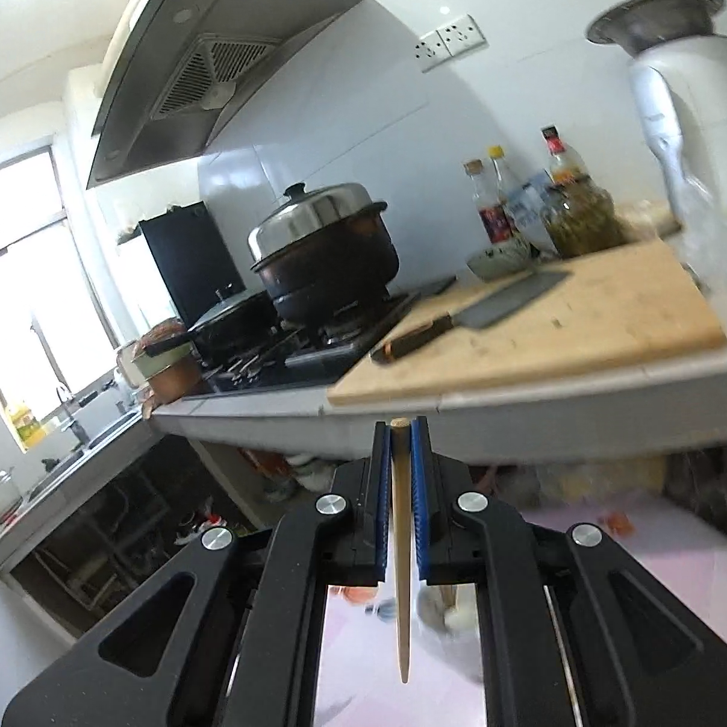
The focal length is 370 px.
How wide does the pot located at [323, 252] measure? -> I'd put it at 0.263 m.
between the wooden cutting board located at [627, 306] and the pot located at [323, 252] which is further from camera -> It would be the pot.
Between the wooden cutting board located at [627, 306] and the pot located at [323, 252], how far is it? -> About 0.473 m.
